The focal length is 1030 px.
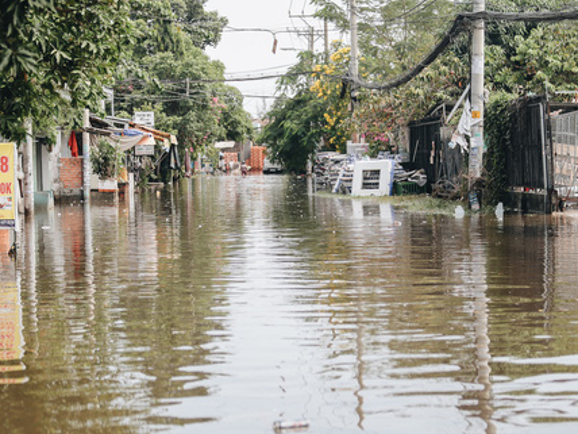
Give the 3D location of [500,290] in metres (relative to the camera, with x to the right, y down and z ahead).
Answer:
(2.50, 0.86, 12.19)

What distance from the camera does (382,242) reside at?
62.7 feet

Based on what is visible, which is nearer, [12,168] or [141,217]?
[12,168]

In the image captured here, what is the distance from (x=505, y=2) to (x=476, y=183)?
16.5 metres

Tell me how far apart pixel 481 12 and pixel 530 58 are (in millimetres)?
12471

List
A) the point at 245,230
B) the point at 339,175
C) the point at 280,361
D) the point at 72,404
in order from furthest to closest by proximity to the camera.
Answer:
the point at 339,175 > the point at 245,230 > the point at 280,361 > the point at 72,404

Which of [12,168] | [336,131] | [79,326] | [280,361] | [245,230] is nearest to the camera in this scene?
[280,361]

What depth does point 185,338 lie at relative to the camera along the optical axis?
9214mm

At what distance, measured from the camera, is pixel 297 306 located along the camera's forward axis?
11117mm

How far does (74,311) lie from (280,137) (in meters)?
68.5

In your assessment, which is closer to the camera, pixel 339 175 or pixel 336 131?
pixel 339 175

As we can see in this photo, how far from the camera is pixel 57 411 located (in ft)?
21.5

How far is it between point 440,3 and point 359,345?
44936 millimetres

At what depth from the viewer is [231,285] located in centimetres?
1295

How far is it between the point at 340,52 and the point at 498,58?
14812 mm

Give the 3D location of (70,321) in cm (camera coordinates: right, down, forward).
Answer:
(-219, 104, 1028)

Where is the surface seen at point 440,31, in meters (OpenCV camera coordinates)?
(6.69, -8.15, 45.68)

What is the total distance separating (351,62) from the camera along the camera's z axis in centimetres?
4766

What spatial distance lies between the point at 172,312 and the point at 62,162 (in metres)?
32.9

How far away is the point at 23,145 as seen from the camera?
3106 centimetres

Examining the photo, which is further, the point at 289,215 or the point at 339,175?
the point at 339,175

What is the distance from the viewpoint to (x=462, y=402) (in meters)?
6.68

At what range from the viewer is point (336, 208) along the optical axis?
31.4 metres
